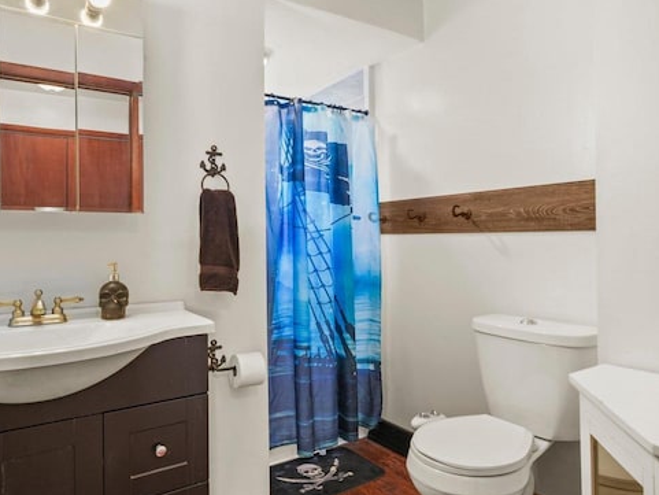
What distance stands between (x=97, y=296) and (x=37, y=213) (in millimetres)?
344

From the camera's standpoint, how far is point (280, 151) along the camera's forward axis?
2.34 metres

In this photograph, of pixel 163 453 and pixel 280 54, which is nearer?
pixel 163 453

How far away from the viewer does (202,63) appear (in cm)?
179

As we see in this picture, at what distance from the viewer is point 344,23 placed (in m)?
2.22

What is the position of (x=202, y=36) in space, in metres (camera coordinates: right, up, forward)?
(-0.51, 0.84, 1.78)

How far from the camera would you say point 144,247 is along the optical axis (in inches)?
65.8

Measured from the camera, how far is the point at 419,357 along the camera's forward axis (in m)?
2.49

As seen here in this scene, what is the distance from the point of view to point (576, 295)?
5.99ft

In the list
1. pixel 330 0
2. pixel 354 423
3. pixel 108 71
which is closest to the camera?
pixel 108 71

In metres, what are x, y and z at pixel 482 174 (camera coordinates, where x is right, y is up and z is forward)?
(0.71, 0.34, 2.17)

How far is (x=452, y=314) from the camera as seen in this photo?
2.31 m

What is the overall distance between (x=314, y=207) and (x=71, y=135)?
1235mm

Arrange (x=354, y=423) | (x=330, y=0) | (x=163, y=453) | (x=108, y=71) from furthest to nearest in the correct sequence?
1. (x=354, y=423)
2. (x=330, y=0)
3. (x=108, y=71)
4. (x=163, y=453)

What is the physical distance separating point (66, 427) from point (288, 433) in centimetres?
136

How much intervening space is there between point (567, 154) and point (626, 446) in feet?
3.80

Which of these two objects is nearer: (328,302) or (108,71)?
(108,71)

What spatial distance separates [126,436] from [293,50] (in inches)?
82.3

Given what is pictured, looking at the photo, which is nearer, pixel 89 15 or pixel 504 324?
pixel 89 15

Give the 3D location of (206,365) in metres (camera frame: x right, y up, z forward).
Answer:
(-0.39, -0.37, 1.44)

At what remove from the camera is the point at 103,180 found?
1.56 meters

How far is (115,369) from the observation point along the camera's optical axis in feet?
4.05

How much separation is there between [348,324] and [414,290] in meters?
0.40
